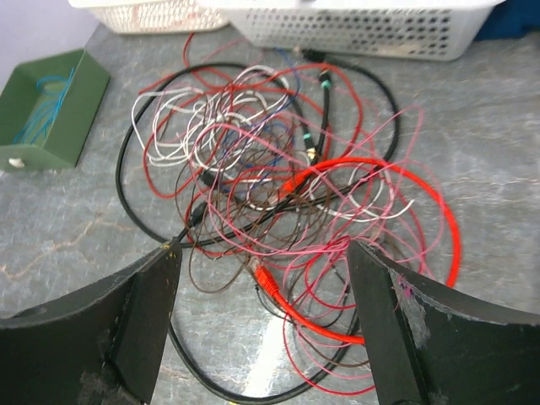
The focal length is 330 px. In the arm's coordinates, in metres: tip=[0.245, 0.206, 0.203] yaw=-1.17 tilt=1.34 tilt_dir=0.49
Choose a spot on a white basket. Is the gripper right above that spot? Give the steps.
White basket: at (434, 29)
Going straight down, the gripper lands at: (336, 309)
Offset right in the picture ≈ 0.130 m
Offset up in the picture ≈ 0.243 m
Picture right, in the arm's axes = (cos(yaw), sin(yaw)) = (cos(-1.17), sin(-1.17)) = (0.390, -0.921)
Picture up, in the arm's axes = (-sin(yaw), cos(yaw)) = (0.921, 0.390)
Move = offset right * picture right + offset up * picture up = 0.130 * (0.390, -0.921) + 0.243 * (0.921, 0.390) = (0.275, -0.025) m
Target = tip + move = (0.245, 0.206) + (0.275, -0.025) = (0.520, 0.181) m
Distance to move = sqrt(0.275^2 + (-0.025)^2) = 0.276 m
Lined up (within 0.02 m)? 0.276 >= 0.02, so no
